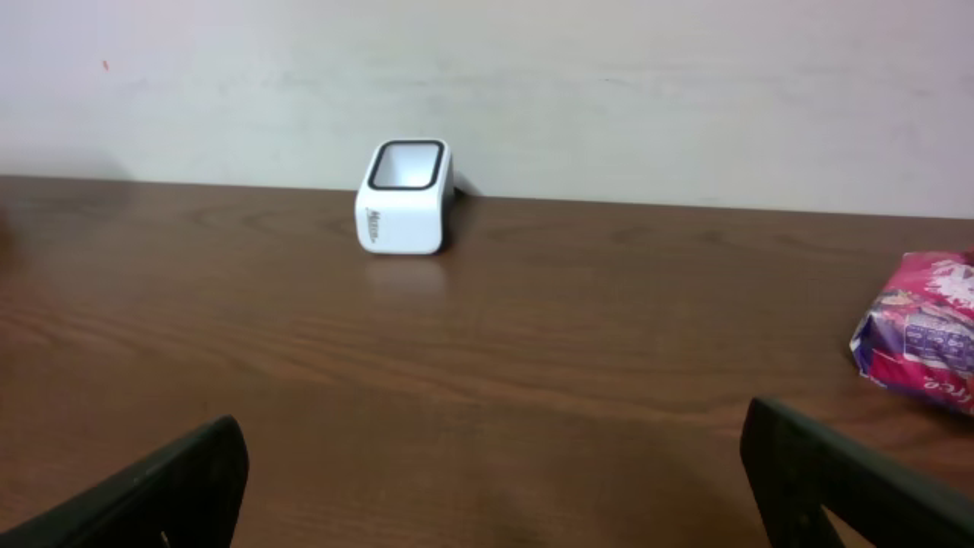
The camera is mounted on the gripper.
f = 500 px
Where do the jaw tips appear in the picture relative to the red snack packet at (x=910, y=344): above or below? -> Below.
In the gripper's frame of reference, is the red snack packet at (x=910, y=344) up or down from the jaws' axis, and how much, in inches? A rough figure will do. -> Down 4 inches.
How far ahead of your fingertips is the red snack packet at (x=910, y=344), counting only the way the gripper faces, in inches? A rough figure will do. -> 7 inches.
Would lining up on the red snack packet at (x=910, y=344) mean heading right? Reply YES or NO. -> YES.
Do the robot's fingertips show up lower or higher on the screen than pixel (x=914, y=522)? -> Higher.
